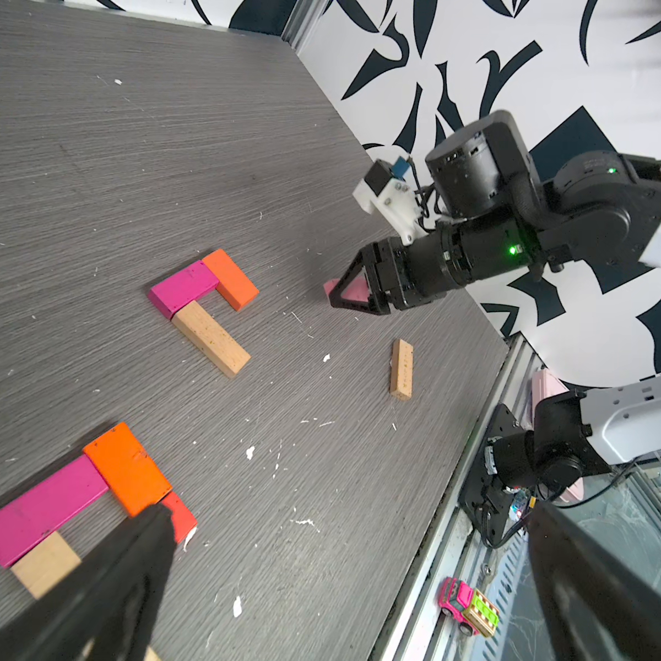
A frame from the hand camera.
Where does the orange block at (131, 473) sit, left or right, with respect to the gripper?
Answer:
left
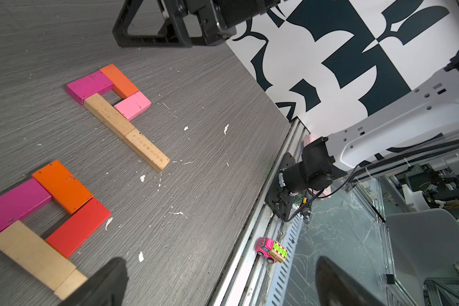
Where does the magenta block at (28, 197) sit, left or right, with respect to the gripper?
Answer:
left
